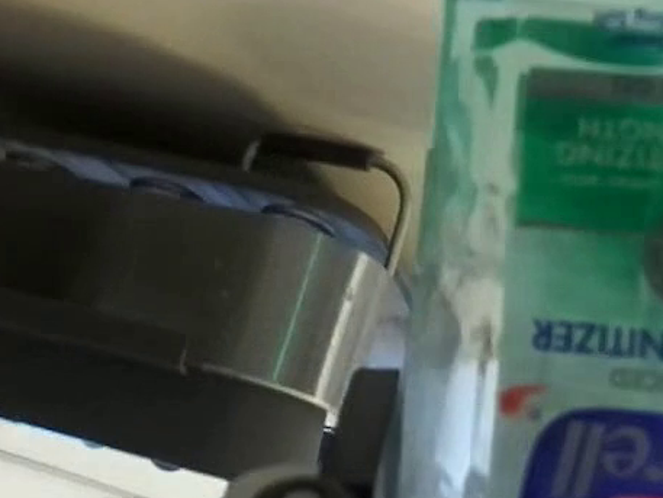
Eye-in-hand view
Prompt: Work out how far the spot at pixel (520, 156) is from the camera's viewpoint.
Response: 14.3 centimeters

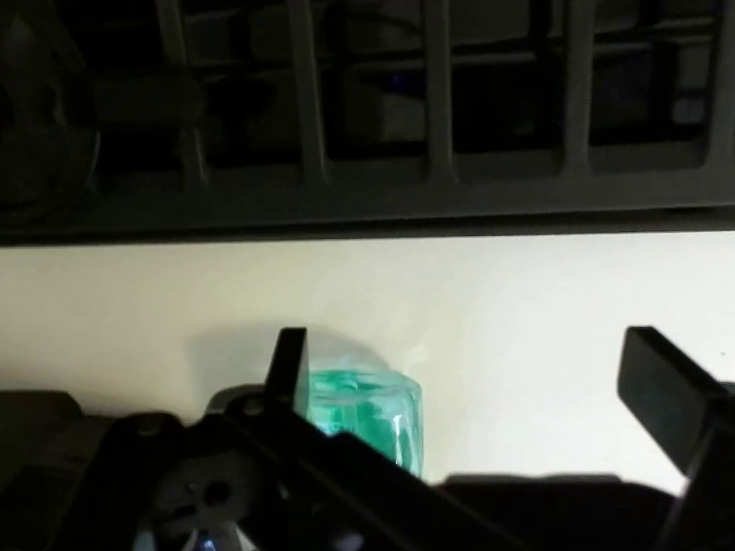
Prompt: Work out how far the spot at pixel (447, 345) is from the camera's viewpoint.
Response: 29.0 centimeters

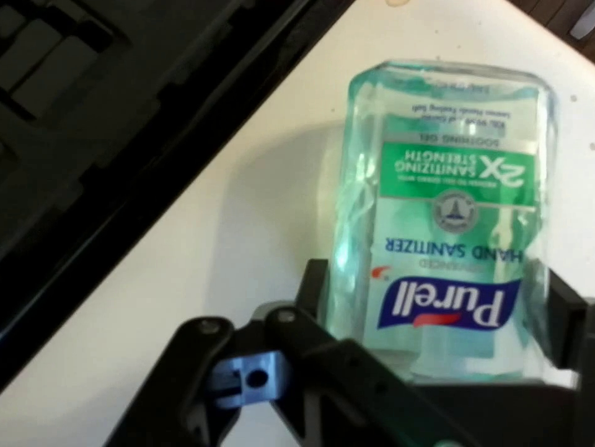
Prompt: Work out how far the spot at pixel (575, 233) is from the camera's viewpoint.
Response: 17.6 centimeters

